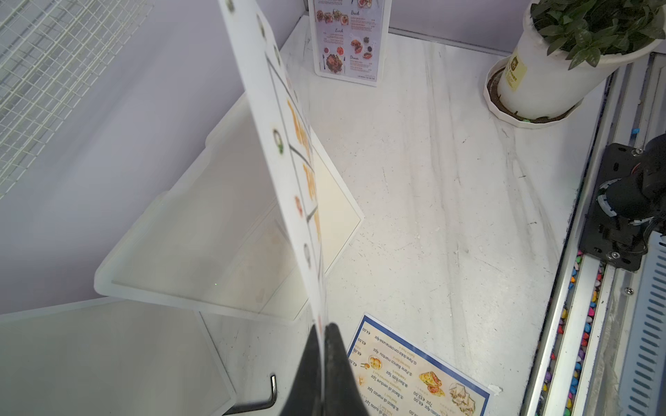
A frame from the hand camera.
Question: How far into the scene is the surface at (x=356, y=40), counting from the camera? [inches]
Answer: 19.2 in.

Question: farther from camera: the small food-photo card near (x=348, y=40) than the surface at (x=242, y=32)?
Answer: Yes.

Question: i need the depth for the surface at (x=528, y=131)
[inches]
Answer: 17.7 in.

Question: Tell me if the surface at (x=353, y=328) is beyond 10 in from the camera.
Answer: Yes.

Question: Along the optical axis, what's the offset from the surface at (x=209, y=233) to the surface at (x=550, y=316)? [inches]
Answer: 5.1 in.

